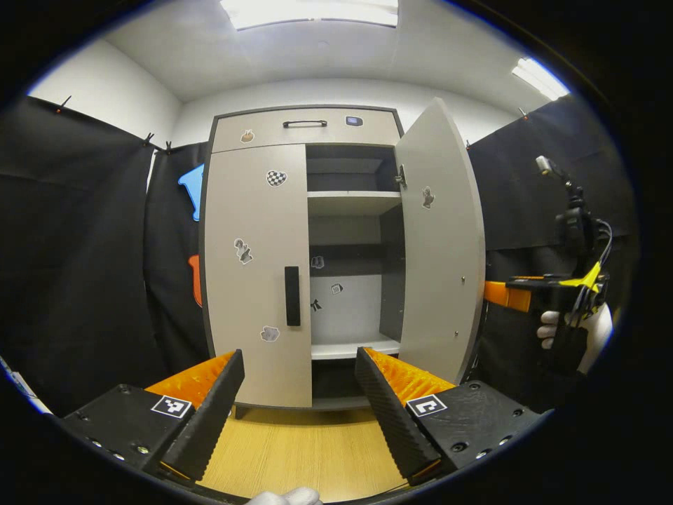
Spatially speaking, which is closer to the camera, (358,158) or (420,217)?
(420,217)

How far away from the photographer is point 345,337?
0.762m

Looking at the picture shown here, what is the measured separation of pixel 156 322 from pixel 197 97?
2.169 metres

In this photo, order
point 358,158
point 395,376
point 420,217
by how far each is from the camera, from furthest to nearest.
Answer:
point 358,158 > point 420,217 > point 395,376

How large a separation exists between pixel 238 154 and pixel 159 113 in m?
1.620

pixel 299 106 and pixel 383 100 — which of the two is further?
pixel 383 100

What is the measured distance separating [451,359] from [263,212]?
49.3 centimetres

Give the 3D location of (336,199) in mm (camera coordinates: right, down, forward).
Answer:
(3, -146, 533)

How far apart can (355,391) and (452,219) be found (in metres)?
0.656

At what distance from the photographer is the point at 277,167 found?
478 millimetres

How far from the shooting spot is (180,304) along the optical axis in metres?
0.819

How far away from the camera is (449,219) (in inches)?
12.84

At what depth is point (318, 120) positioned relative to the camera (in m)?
0.495

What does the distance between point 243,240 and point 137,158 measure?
89.6cm

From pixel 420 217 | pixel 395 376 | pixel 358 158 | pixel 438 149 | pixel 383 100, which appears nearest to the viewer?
pixel 395 376

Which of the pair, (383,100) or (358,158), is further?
(383,100)

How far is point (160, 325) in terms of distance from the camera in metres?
0.791

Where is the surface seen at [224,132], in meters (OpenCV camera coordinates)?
(-0.282, -0.366, 0.463)

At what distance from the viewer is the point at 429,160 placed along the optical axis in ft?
1.172

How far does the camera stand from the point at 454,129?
26.3cm

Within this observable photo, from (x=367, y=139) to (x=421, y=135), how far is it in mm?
186

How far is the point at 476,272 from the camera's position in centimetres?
26.5

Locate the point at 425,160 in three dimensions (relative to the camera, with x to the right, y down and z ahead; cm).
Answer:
(17.5, -19.5, 37.0)
